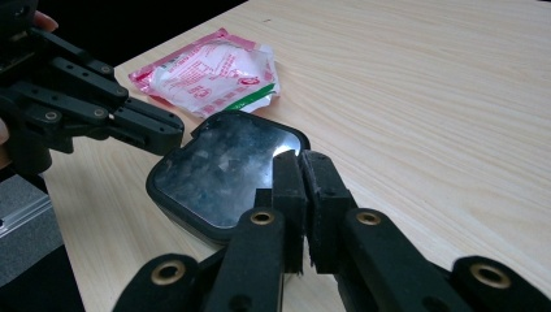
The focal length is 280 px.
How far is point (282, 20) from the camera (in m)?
0.463
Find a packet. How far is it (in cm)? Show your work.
Position in the image: (215, 76)
Opposite edges: (168, 102), (271, 53)
Apparent size = sqrt((271 - 168)^2 + (102 - 53)^2) = 114 px
Actual size ≈ 13.0 cm
Distance = focal length * actual size / apparent size = 280 * 13.0 / 114 = 31.9 cm
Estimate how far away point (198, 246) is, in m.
0.217
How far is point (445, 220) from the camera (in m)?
0.196
